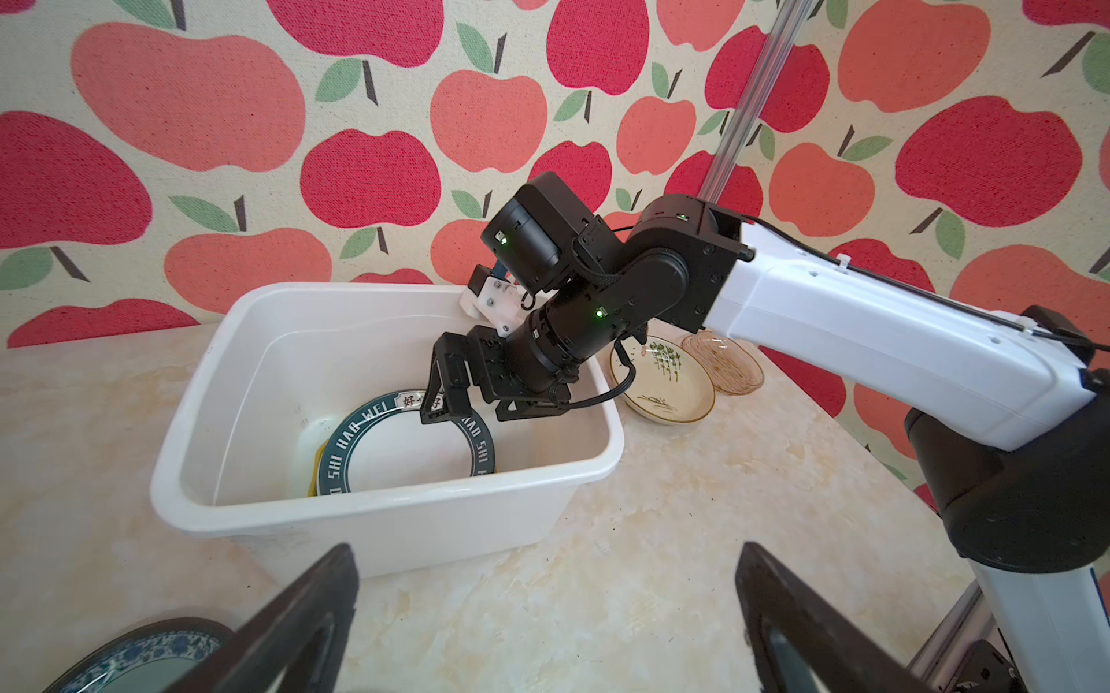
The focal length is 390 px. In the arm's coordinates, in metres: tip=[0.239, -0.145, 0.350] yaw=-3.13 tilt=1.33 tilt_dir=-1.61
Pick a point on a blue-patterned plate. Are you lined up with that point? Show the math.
Blue-patterned plate: pixel (137, 654)
Where the gripper would land if lowered straight down: below the image
Error right in the image ≈ -0.263 m
Error up in the image ≈ 0.046 m
Image right, in the arm's axes = (cos(yaw), sin(yaw)) = (cos(-3.13), sin(-3.13)) = (-1.000, -0.012)
Image up, in the arm's axes = (-sin(yaw), cos(yaw)) = (0.012, -1.000)
Move = error right * image right + error up * image up = -0.263 * (-1.000, -0.012) + 0.046 * (0.012, -1.000) = (0.264, -0.043) m
Goal = tip + move = (0.239, -0.145) + (0.264, -0.043) = (0.503, -0.188) m
Distance to move = sqrt(0.264^2 + (-0.043)^2) = 0.267 m
Lined up (within 0.02 m)? 0.267 >= 0.02, so no
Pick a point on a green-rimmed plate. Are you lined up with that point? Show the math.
Green-rimmed plate: pixel (408, 449)
Where the gripper would land if lowered straight down: below the image
Error right in the image ≈ -0.099 m
Error up in the image ≈ 0.224 m
Image right, in the arm's axes = (cos(yaw), sin(yaw)) = (cos(-3.13), sin(-3.13)) = (-1.000, -0.012)
Image up, in the arm's axes = (-sin(yaw), cos(yaw)) = (0.012, -1.000)
Move = error right * image right + error up * image up = -0.099 * (-1.000, -0.012) + 0.224 * (0.012, -1.000) = (0.102, -0.223) m
Goal = tip + move = (0.239, -0.145) + (0.102, -0.223) = (0.341, -0.368) m
Distance to move = sqrt(0.102^2 + (-0.223)^2) = 0.245 m
Lined up (within 0.02 m)? 0.245 >= 0.02, so no
